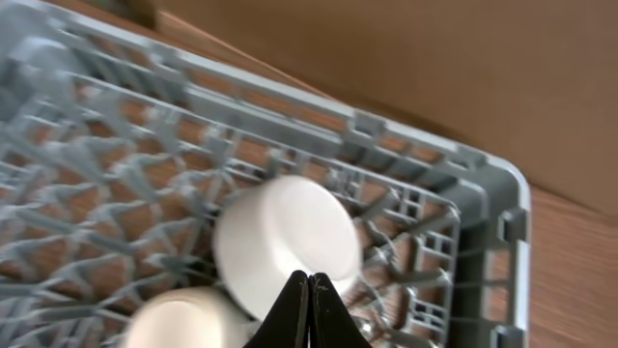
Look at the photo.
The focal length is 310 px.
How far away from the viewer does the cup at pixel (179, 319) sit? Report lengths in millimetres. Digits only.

180

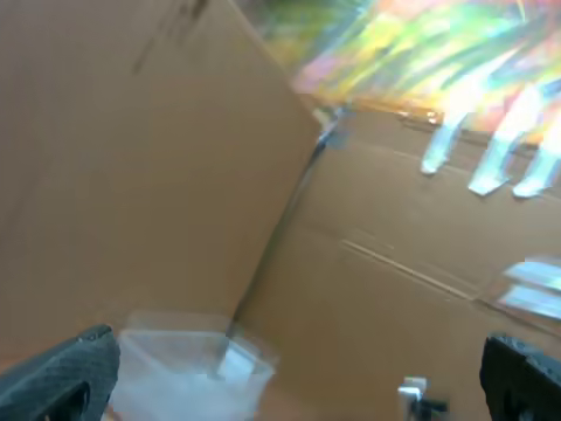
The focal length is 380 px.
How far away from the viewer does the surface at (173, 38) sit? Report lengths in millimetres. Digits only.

674

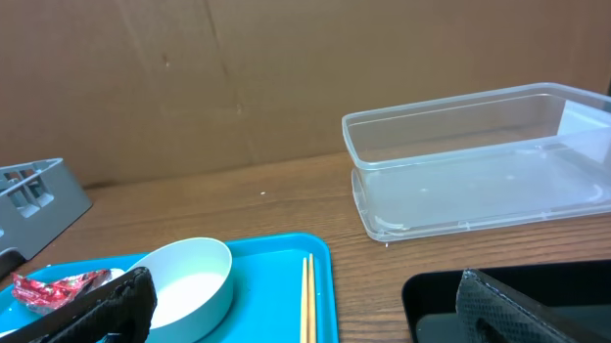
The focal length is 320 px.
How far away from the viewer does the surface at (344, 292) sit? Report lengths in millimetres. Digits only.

324

